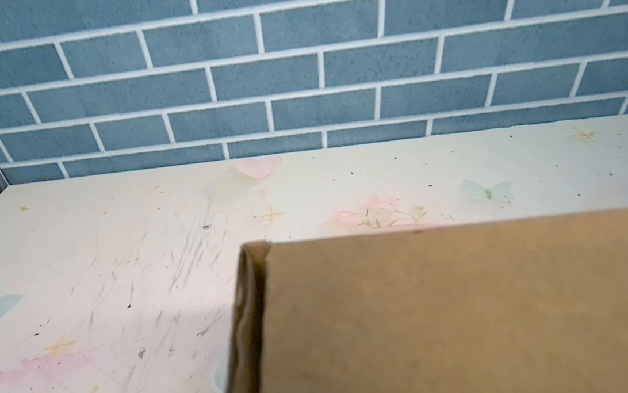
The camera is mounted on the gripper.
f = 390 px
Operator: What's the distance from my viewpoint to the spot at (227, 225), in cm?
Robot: It's 35.6 cm away.
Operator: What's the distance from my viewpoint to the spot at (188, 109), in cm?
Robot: It's 47.2 cm away.
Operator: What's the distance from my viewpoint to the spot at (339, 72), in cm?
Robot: It's 46.2 cm away.
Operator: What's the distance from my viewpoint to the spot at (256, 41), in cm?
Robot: It's 44.0 cm away.
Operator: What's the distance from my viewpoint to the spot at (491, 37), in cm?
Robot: It's 45.4 cm away.
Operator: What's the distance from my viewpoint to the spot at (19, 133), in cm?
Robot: It's 47.2 cm away.
